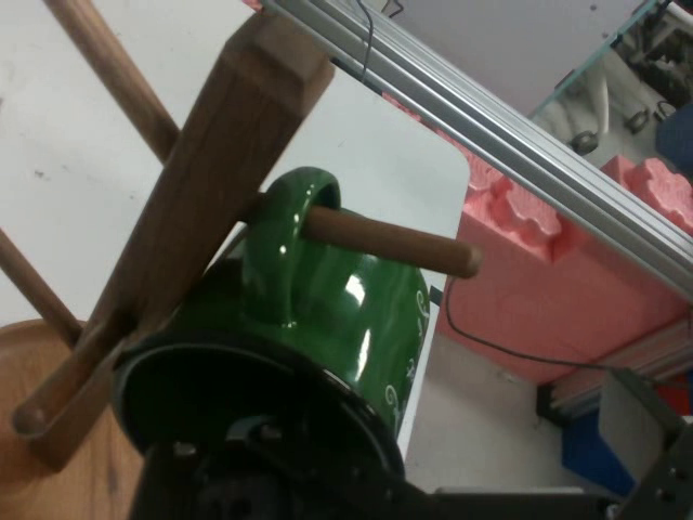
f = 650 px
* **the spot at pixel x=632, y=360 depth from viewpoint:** 121.8 centimetres
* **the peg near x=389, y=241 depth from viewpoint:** 17.0 centimetres
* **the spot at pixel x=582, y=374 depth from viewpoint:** 131.3 centimetres
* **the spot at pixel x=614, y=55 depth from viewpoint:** 269.0 centimetres
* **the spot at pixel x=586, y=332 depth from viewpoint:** 123.6 centimetres
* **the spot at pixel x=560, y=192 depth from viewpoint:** 95.8 centimetres
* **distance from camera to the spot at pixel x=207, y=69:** 59.3 centimetres
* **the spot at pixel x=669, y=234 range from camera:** 100.0 centimetres
